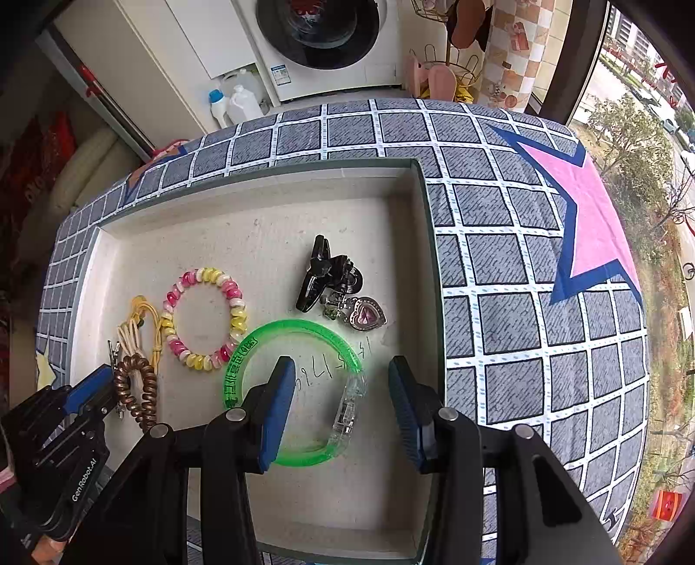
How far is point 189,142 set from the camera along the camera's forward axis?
0.221 m

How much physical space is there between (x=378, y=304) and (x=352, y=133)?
0.141 m

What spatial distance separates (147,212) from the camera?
0.170 m

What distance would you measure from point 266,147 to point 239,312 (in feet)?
0.469

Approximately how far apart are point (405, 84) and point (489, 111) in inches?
43.32

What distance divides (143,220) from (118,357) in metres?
0.118

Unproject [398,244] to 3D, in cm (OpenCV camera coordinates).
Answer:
(3.4, -3.0, 15.1)

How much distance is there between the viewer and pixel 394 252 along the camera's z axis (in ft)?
0.492

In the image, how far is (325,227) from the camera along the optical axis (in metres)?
0.162

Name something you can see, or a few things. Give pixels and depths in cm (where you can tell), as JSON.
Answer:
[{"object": "grey checked cloth", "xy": [499, 260], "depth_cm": 14.1}, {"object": "tray", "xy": [260, 170]}, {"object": "heart pendant", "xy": [367, 314], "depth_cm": 13.7}, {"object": "green bracelet", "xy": [303, 330]}]

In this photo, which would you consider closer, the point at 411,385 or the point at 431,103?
the point at 411,385

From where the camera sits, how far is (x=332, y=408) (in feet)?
0.429

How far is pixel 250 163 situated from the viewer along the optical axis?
19.5cm

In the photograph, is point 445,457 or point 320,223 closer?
point 445,457

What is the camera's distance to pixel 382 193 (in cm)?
15.8

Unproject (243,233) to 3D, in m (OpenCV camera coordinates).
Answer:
(-0.066, -0.044, 0.172)

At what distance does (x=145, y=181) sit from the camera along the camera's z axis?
221mm

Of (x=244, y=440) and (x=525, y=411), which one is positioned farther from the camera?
(x=525, y=411)
